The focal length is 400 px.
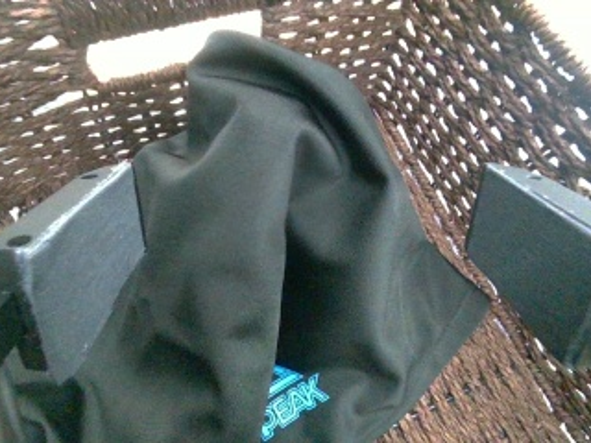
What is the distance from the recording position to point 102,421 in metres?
0.14

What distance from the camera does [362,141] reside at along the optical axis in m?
0.13

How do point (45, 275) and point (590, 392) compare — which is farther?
point (590, 392)

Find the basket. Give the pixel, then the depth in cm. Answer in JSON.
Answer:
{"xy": [532, 111], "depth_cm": 16.4}

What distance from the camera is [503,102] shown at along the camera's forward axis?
0.18m

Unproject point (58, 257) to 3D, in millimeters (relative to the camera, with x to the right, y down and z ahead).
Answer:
(-41, 6, 67)

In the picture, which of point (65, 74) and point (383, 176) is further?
point (65, 74)

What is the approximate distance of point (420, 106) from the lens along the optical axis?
231 mm

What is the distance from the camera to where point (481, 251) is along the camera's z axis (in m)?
0.10

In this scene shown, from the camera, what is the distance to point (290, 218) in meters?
0.14

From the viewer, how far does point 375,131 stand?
0.14 metres

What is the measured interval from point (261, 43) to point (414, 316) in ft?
0.46

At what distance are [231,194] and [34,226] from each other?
0.195 ft

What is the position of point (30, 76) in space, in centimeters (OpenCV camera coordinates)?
(-11.1, -6.1, 16.1)

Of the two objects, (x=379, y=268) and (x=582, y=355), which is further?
(x=379, y=268)

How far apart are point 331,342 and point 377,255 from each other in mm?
45

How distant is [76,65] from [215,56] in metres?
0.08

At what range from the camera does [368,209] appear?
13.9cm
